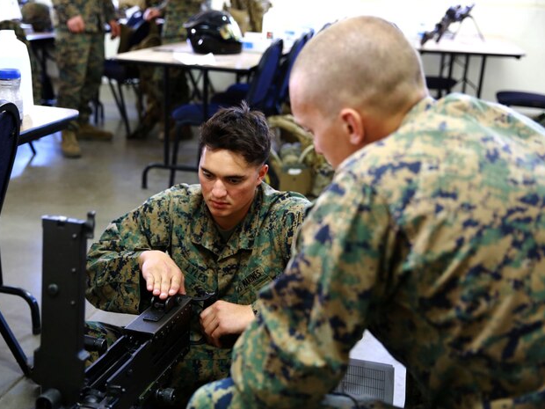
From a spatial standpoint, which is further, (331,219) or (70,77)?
(70,77)

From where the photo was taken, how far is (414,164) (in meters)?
0.99

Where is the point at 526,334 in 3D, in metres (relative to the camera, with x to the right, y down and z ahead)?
(0.35, 0.18, 1.00)

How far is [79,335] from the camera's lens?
1.15 meters

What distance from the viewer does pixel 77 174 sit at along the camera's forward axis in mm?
4700

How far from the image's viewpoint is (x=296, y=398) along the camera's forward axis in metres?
1.03

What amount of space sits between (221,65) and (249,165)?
7.71 feet

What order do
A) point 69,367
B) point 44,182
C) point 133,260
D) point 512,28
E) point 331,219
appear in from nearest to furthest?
point 331,219 → point 69,367 → point 133,260 → point 44,182 → point 512,28

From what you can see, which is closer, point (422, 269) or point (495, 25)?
point (422, 269)

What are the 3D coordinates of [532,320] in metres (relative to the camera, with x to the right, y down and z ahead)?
(0.36, 0.16, 1.00)

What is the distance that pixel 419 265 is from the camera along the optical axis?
3.20 feet

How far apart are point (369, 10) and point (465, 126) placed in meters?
6.68

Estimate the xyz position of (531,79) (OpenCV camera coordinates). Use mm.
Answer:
(2607, -1257, 7330)

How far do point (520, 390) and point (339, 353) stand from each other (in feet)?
0.89

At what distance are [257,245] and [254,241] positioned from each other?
0.02 m

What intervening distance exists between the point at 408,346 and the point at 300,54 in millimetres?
480

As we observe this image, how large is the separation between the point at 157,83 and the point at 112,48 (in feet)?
9.50

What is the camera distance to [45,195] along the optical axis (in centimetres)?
423

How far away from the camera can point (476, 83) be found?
7.33 m

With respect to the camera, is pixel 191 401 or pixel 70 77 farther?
pixel 70 77

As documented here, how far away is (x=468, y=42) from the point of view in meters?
6.36

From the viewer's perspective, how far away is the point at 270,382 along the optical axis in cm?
102

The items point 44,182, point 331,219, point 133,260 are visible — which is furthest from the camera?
point 44,182
